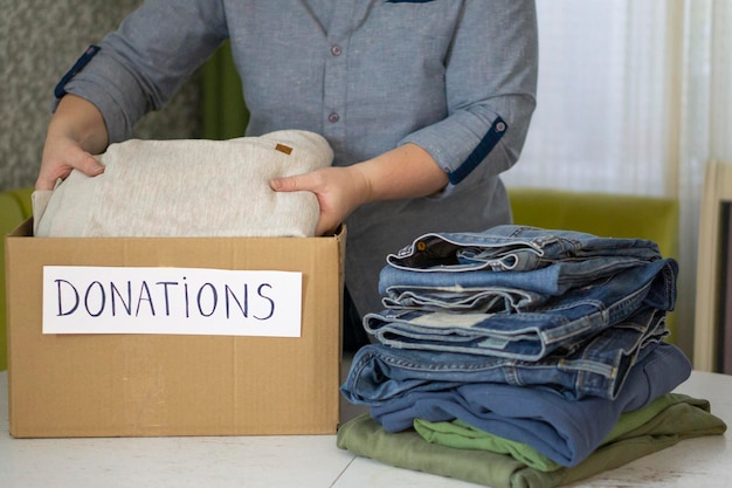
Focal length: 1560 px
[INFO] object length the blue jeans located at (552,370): 0.33 m
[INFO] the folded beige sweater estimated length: 0.33 m
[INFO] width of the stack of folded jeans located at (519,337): 0.32 m
